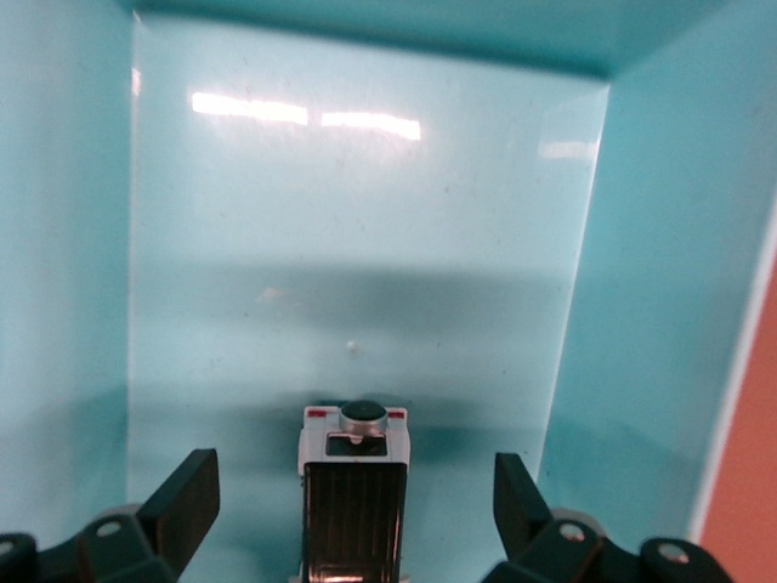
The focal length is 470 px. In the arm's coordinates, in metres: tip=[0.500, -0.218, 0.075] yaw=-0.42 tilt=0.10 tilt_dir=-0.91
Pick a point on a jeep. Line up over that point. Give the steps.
Jeep: pixel (353, 485)
Going straight down, the gripper lands at: (357, 414)
Gap right in the image ≈ -0.002 m
Gap up in the image ≈ -0.023 m
Image right, in the arm's axes = (cos(yaw), sin(yaw)) = (cos(-0.42), sin(-0.42)) = (0.913, -0.408)
Image up, in the arm's axes = (-sin(yaw), cos(yaw)) = (0.408, 0.913)
Move = gap right × image right + gap up × image up = -0.002 × (0.913, -0.408) + (-0.023) × (0.408, 0.913) = (-0.011, -0.020) m
Goal = tip + move = (0.500, -0.218) + (-0.011, -0.020) = (0.489, -0.238) m
Length of the move = √((-0.011)² + (-0.020)²) = 0.023 m
Lined up already (within 0.02 m)? 0.023 ≥ 0.02, so no
